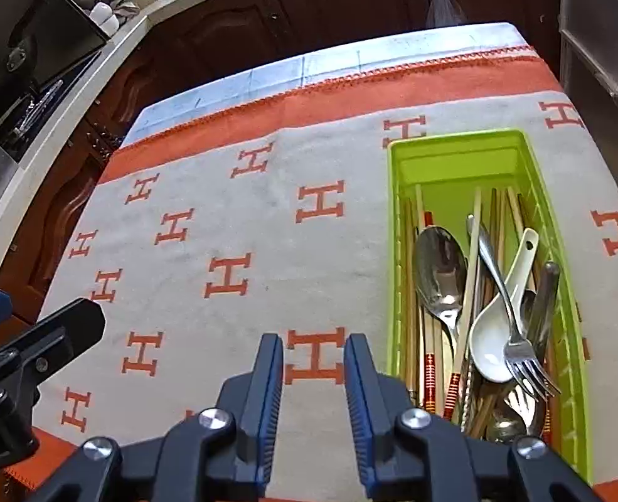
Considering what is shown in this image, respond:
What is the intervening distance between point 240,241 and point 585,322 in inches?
12.07

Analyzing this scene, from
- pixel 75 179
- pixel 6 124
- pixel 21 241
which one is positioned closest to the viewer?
pixel 21 241

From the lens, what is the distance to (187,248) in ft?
1.272

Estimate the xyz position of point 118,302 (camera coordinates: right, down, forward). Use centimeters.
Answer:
(-20.8, 5.7, 38.2)

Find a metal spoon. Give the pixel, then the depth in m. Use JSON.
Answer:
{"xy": [439, 265], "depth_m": 0.250}

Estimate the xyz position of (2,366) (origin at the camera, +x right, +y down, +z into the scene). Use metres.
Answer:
(-0.094, 0.036, 0.086)

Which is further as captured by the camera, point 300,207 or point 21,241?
point 21,241

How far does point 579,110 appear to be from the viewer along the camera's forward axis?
809mm

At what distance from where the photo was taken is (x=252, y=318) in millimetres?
314

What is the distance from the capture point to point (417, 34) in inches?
19.19

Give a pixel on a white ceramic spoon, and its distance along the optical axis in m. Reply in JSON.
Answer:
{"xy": [495, 340], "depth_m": 0.214}

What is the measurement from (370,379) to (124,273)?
38.4 cm

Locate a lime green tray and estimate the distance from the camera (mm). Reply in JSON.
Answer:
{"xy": [458, 164], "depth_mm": 305}

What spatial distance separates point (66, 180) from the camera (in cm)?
59.8

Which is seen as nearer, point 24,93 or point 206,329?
point 206,329

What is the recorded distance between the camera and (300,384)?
26.8cm

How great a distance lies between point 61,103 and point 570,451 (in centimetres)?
92.5

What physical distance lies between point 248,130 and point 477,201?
303 millimetres

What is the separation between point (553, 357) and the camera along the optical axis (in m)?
0.206

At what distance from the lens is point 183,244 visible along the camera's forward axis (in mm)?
393
